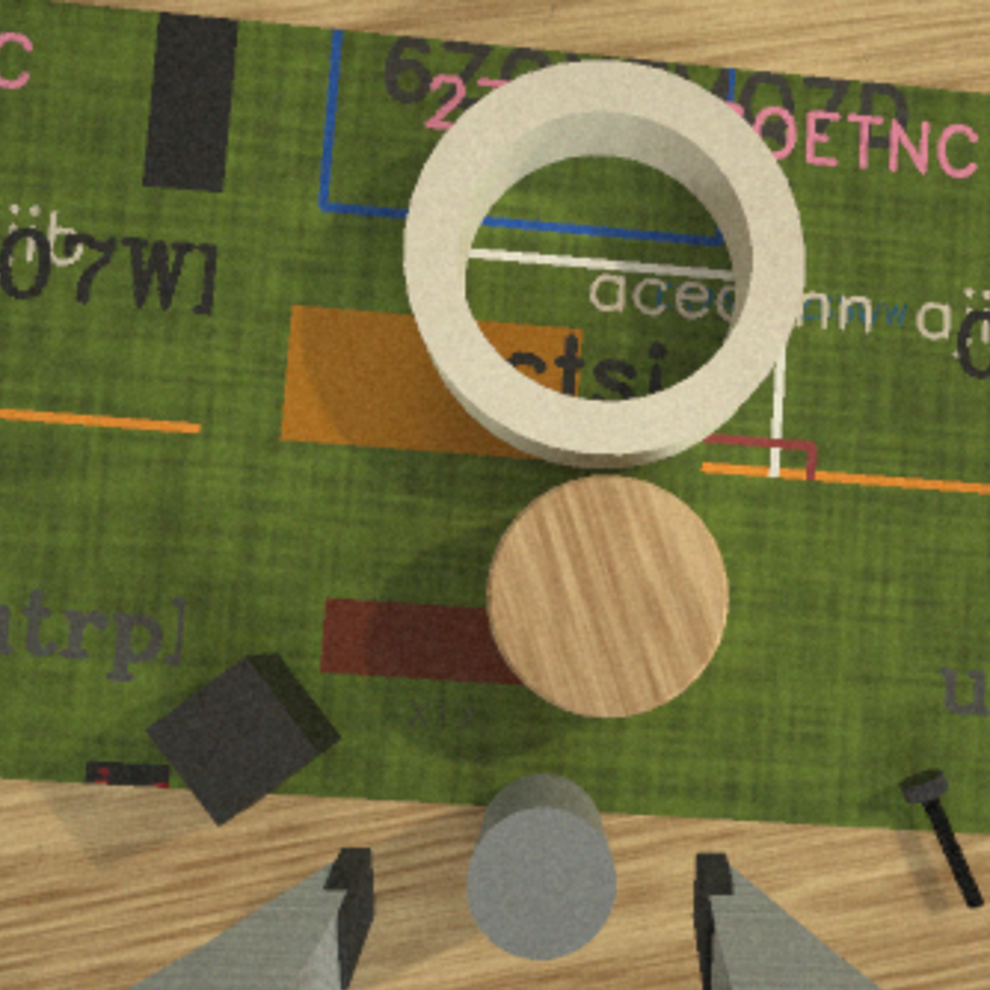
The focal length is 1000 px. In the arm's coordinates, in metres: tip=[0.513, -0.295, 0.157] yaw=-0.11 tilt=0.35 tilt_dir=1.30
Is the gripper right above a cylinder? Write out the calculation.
Cylinder: pixel (540, 869)
Going straight down, the gripper lands at: (536, 813)
Gap right in the picture ≈ 0.001 m
Gap up in the picture ≈ -0.012 m
Picture right, in the arm's axes = (cos(yaw), sin(yaw)) = (cos(-0.11), sin(-0.11)) = (0.994, -0.110)
Picture up, in the arm's axes = (-sin(yaw), cos(yaw)) = (0.110, 0.994)
Move = gap right * picture right + gap up * picture up = 0.001 * (0.994, -0.110) + (-0.012) * (0.110, 0.994) = (0.000, -0.012) m
Target = tip + move = (0.513, -0.295) + (0.000, -0.012) = (0.513, -0.307) m
Length of the move = sqrt(0.000^2 + (-0.012)^2) = 0.012 m
Lined up (within 0.02 m)? 0.012 < 0.02, so yes
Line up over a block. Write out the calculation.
Block: pixel (244, 736)
Going straight down, the gripper lands at: (536, 813)
Gap right in the picture ≈ -0.071 m
Gap up in the picture ≈ 0.014 m
Picture right, in the arm's axes = (cos(yaw), sin(yaw)) = (cos(-0.11), sin(-0.11)) = (0.994, -0.110)
Picture up, in the arm's axes = (-sin(yaw), cos(yaw)) = (0.110, 0.994)
Move = gap right * picture right + gap up * picture up = -0.071 * (0.994, -0.110) + 0.014 * (0.110, 0.994) = (-0.069, 0.022) m
Target = tip + move = (0.513, -0.295) + (-0.069, 0.022) = (0.444, -0.273) m
Length of the move = sqrt((-0.069)^2 + 0.022^2) = 0.072 m
Already lined up (within 0.02 m)? 0.072 >= 0.02, so no
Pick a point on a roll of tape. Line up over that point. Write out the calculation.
Roll of tape: pixel (632, 131)
Going straight down, the gripper lands at: (536, 813)
Gap right in the picture ≈ 0.023 m
Gap up in the picture ≈ 0.174 m
Picture right, in the arm's axes = (cos(yaw), sin(yaw)) = (cos(-0.11), sin(-0.11)) = (0.994, -0.110)
Picture up, in the arm's axes = (-sin(yaw), cos(yaw)) = (0.110, 0.994)
Move = gap right * picture right + gap up * picture up = 0.023 * (0.994, -0.110) + 0.174 * (0.110, 0.994) = (0.042, 0.170) m
Target = tip + move = (0.513, -0.295) + (0.042, 0.170) = (0.555, -0.125) m
Length of the move = sqrt(0.042^2 + 0.170^2) = 0.175 m
Already lined up (within 0.02 m)? 0.175 >= 0.02, so no
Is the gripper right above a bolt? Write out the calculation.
Bolt: pixel (929, 798)
Going straight down, the gripper lands at: (536, 813)
Gap right in the picture ≈ 0.104 m
Gap up in the picture ≈ -0.004 m
Picture right, in the arm's axes = (cos(yaw), sin(yaw)) = (cos(-0.11), sin(-0.11)) = (0.994, -0.110)
Picture up, in the arm's axes = (-sin(yaw), cos(yaw)) = (0.110, 0.994)
Move = gap right * picture right + gap up * picture up = 0.104 * (0.994, -0.110) + (-0.004) * (0.110, 0.994) = (0.103, -0.015) m
Target = tip + move = (0.513, -0.295) + (0.103, -0.015) = (0.616, -0.310) m
Length of the move = sqrt(0.103^2 + (-0.015)^2) = 0.104 m
Lined up (within 0.02 m)? 0.104 >= 0.02, so no
